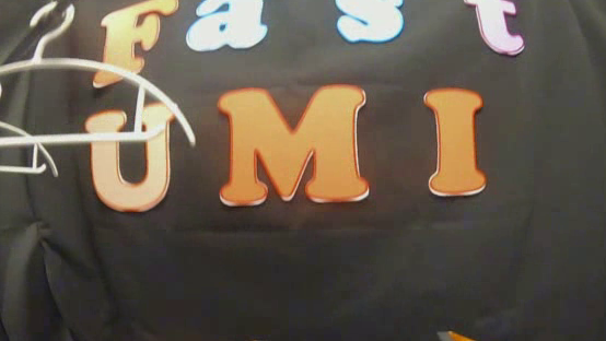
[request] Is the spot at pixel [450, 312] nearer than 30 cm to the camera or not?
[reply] nope
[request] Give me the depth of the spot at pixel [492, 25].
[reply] The depth is 86.5 cm.
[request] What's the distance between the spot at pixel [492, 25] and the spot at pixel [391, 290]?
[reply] Looks like 92.4 cm.
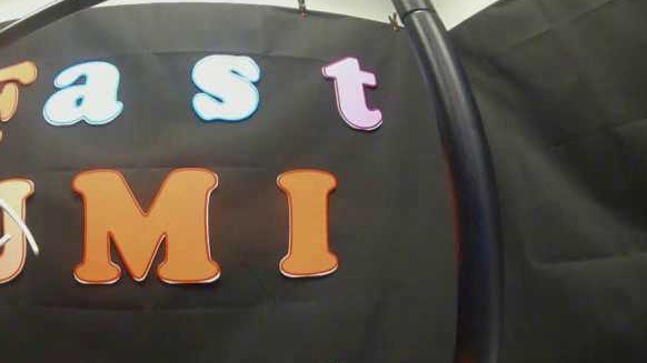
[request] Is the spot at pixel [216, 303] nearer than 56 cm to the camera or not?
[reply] nope
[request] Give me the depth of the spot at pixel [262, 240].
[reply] The depth is 87.0 cm.
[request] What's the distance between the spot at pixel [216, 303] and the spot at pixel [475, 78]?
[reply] Looks like 112.9 cm.
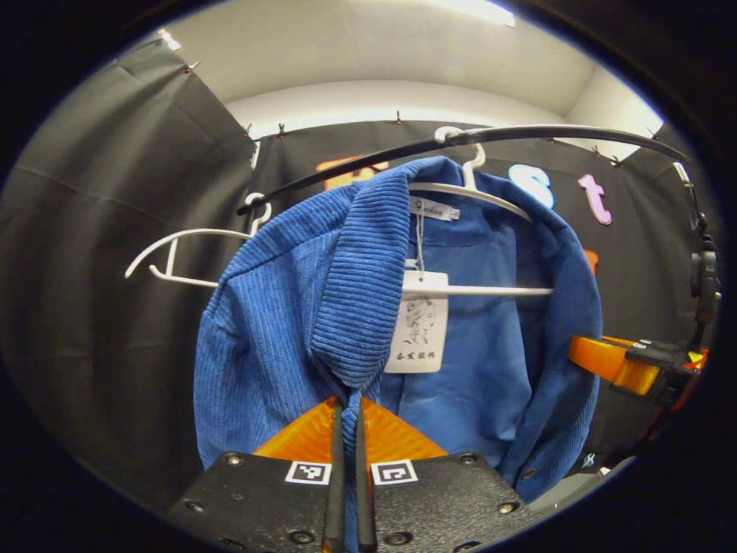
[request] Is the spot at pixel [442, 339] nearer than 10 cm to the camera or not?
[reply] nope
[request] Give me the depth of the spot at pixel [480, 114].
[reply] The depth is 128.1 cm.
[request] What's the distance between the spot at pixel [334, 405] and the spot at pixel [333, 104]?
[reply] Looks like 194.7 cm.
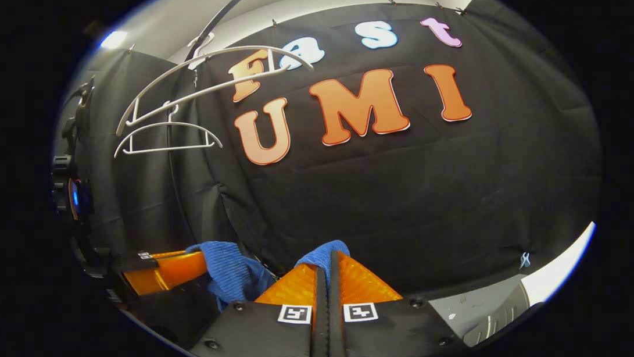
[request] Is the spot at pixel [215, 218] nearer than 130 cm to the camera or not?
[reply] yep
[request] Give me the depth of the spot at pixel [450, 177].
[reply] The depth is 64.1 cm.
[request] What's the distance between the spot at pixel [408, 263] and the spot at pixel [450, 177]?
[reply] Looks like 50.6 cm.
